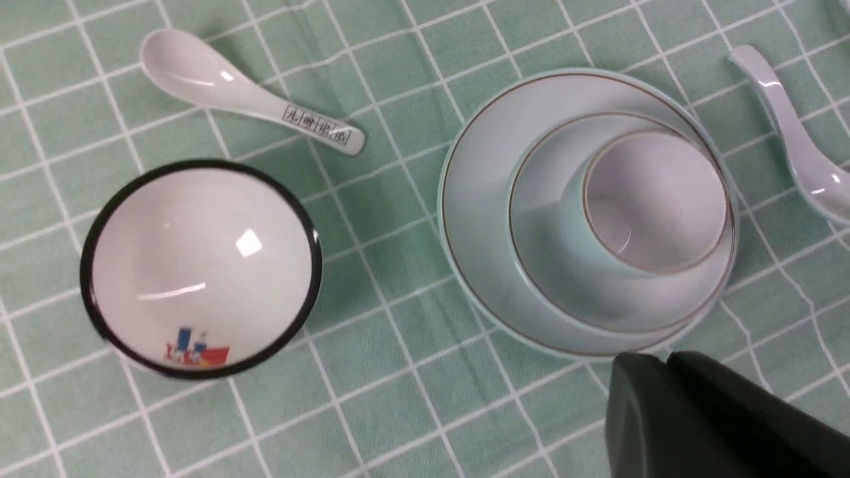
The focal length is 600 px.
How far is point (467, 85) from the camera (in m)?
0.378
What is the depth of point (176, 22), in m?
0.362
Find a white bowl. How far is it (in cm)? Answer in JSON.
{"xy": [202, 263], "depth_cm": 31.5}
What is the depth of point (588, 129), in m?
0.329
